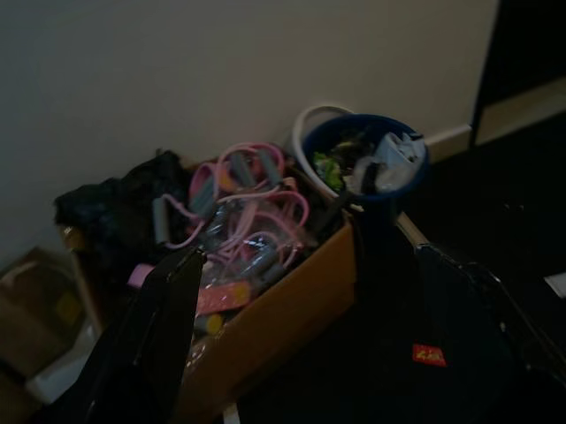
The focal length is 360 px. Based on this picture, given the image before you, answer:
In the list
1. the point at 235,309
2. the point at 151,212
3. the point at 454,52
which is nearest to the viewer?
the point at 235,309

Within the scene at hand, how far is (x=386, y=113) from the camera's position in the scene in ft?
3.453

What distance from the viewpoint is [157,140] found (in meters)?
0.853

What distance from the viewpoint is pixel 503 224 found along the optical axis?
3.417 ft

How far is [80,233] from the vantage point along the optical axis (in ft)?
2.523

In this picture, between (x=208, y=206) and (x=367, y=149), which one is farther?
(x=367, y=149)

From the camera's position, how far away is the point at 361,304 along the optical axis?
3.148 ft

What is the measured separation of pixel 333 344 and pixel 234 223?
41.8 cm

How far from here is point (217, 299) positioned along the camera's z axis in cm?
60.2

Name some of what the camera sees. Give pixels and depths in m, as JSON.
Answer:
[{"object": "bin", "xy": [368, 162], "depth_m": 0.894}]

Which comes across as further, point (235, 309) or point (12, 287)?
point (12, 287)

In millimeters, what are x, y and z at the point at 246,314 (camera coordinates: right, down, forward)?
(-70, 177, 624)

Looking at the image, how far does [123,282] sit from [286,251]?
14.24 inches

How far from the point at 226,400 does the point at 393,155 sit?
2.286 ft

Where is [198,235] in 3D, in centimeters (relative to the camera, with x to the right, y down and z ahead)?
(-18.3, 4.9, 74.7)

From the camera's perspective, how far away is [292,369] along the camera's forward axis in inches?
35.05

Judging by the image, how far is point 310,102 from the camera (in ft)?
3.069

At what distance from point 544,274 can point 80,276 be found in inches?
43.20
